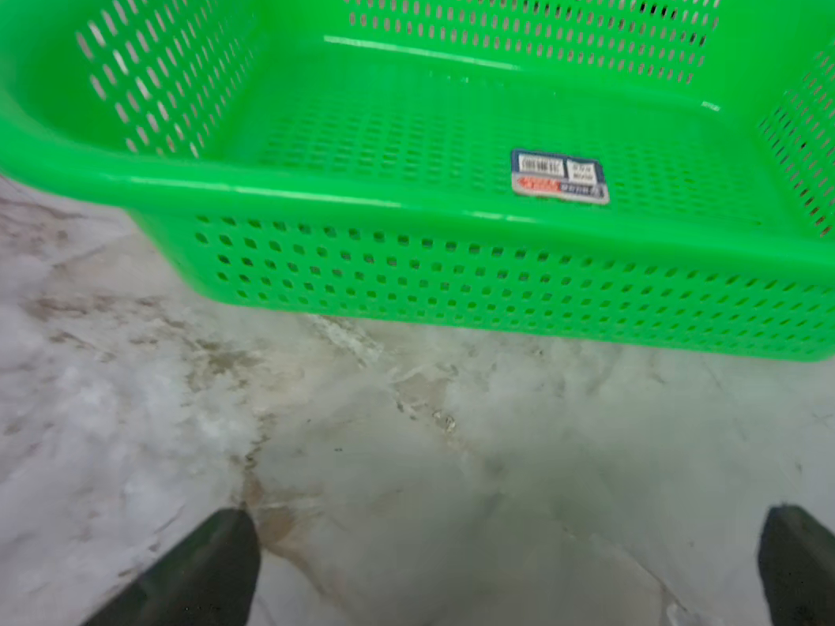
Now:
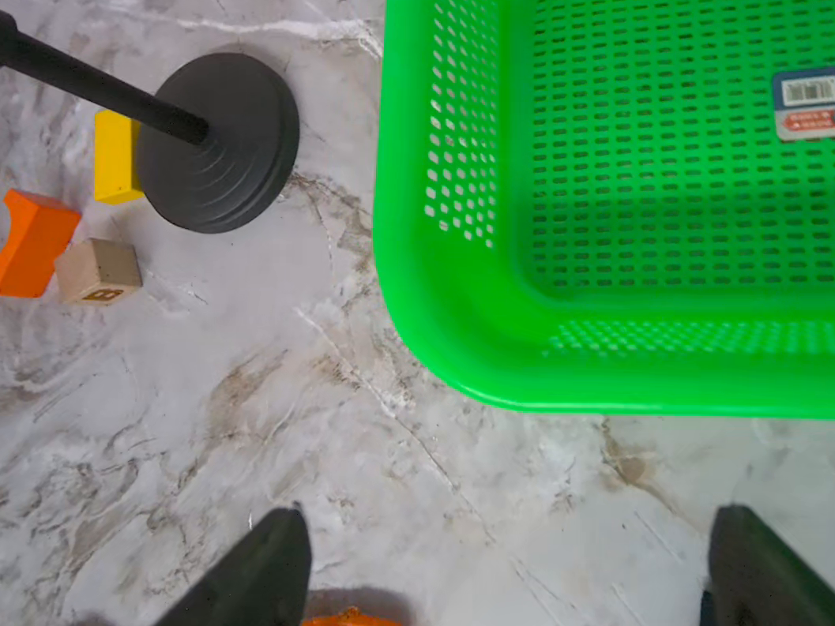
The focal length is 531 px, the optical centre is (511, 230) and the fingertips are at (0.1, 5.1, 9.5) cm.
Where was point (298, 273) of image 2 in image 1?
out of view
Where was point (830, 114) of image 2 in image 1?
[557, 183]
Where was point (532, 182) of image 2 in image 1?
[257, 160]
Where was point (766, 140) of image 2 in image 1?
[501, 190]
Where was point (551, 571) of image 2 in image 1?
out of view
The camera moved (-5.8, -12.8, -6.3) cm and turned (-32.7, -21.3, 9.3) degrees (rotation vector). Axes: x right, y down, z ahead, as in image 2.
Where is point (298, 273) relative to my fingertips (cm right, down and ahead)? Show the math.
In image 1: out of view, so can't triangulate
Estimated depth ≈ 32.4 cm
Right of the camera ≈ -13.0 cm
Down from the camera ≈ 2.4 cm
From the fingertips = (right, down, depth) − fingertips = (-13.0, 2.4, 32.4) − (0.1, 5.1, 9.5) = (-13.1, -2.7, 22.9) cm
Between the fingers? no
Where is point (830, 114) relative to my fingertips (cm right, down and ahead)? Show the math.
In image 1: (557, 183)
Lens distortion: small
Without the rotation = (557, 183) rotated by (32.7, 21.3, -9.3) degrees = (780, -249)
Disparity in y = -249 − 114 = -363 px
Pixels from centre = -249 − 230 = -479 px
Depth = (focal length × move down − pixels from centre × move ahead) ÷ disparity = (531 × (-12.8) − (-479) × (-6.3)) ÷ (-363) = (-6796.8 − 3017.7) ÷ (-363) = -9814.5 ÷ (-363) = 27.0 cm
Right of the camera ≈ 16.2 cm
Down from the camera ≈ -5.5 cm
From the fingertips = (right, down, depth) − fingertips = (16.2, -5.5, 27.0) − (0.1, 5.1, 9.5) = (16.1, -10.6, 17.5) cm
Between the fingers? no
